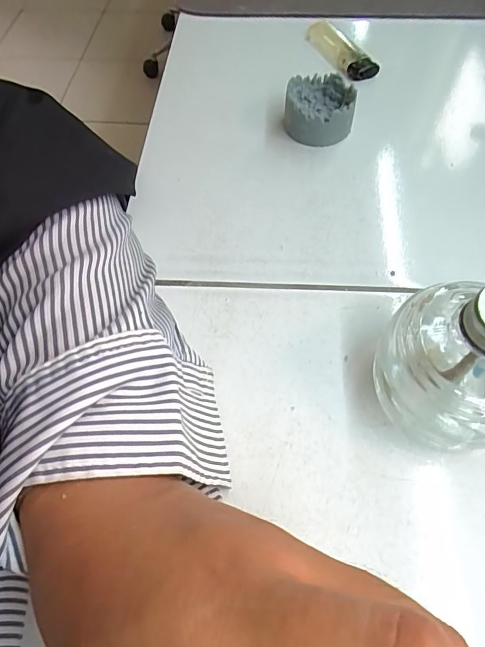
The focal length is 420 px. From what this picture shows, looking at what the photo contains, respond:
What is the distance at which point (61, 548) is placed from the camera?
0.12m

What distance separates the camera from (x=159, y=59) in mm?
1453

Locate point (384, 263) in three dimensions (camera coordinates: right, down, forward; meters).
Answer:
(0.086, -0.036, 0.256)

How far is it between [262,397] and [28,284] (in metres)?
0.12

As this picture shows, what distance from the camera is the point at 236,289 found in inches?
9.92

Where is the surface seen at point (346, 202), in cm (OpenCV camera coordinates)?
(6.9, -8.1, 28.1)

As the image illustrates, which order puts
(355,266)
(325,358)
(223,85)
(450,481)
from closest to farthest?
(450,481) < (325,358) < (355,266) < (223,85)

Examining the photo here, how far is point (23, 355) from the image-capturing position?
16.1cm

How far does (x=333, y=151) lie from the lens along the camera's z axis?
30.8 cm

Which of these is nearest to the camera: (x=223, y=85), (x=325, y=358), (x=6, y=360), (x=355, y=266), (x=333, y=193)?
(x=6, y=360)

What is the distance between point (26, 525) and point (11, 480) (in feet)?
0.06

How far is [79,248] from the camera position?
0.629ft

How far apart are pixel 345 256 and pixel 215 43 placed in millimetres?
399

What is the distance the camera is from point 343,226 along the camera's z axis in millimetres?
273

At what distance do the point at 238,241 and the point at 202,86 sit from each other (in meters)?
0.45

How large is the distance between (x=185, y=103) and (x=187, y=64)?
7.1cm

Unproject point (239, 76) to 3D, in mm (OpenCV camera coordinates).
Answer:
(-3, -302, 515)

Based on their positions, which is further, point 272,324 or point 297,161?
point 297,161

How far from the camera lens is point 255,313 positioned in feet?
0.80

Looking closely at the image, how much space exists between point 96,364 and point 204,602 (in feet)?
0.28

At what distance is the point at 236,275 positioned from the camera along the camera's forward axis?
0.839 feet

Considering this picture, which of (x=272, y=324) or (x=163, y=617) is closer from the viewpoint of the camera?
(x=163, y=617)

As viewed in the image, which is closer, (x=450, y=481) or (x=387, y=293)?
(x=450, y=481)
